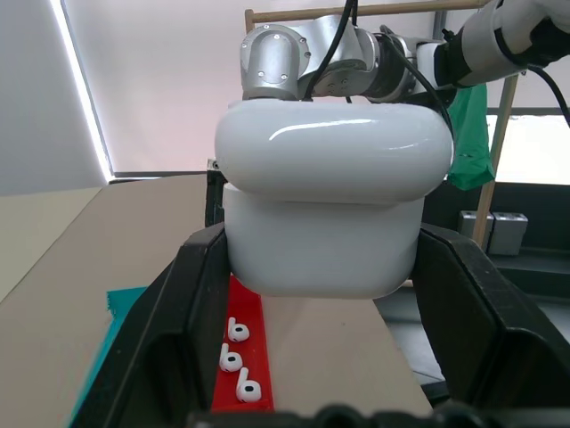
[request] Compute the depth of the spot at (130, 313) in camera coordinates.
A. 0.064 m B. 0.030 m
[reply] A
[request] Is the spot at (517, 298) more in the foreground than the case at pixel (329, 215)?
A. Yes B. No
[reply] A
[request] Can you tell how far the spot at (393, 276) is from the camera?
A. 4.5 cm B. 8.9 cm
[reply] B
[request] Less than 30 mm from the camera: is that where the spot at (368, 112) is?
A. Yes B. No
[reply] B
